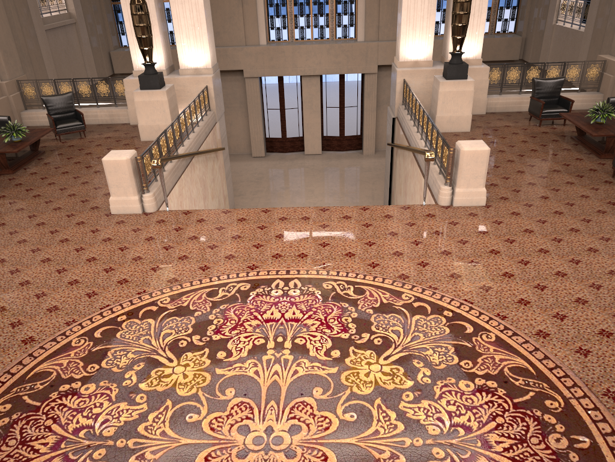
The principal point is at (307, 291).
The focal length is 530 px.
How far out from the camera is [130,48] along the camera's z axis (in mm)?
11364

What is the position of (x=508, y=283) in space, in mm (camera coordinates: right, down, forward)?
(2146, -87, 5636)

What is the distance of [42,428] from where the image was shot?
4104mm

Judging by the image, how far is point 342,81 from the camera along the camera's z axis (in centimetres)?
1805

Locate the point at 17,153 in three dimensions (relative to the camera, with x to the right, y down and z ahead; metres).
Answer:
(-5.67, -2.70, 10.35)

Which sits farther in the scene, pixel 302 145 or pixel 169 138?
pixel 302 145

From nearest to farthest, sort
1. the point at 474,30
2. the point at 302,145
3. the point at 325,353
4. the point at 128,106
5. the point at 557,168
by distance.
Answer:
the point at 325,353, the point at 557,168, the point at 474,30, the point at 128,106, the point at 302,145

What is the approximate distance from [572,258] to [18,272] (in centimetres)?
644

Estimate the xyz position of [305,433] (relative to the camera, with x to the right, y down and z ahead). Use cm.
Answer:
(-1, 106, 396)

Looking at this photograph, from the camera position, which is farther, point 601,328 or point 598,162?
point 598,162

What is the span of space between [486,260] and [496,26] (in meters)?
14.8

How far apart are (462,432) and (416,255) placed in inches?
108

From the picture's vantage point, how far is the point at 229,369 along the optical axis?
15.2ft

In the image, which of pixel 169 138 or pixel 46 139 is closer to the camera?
pixel 169 138

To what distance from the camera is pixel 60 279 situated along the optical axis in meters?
6.06

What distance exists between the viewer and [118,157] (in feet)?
23.7

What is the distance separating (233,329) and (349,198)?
1111 centimetres

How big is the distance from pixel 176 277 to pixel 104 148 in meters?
5.73

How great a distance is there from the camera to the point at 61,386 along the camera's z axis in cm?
451

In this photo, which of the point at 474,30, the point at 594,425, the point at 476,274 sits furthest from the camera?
the point at 474,30

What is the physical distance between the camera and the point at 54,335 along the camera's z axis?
5.14m

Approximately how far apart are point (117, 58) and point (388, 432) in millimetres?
17547

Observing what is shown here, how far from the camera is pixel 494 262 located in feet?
19.8
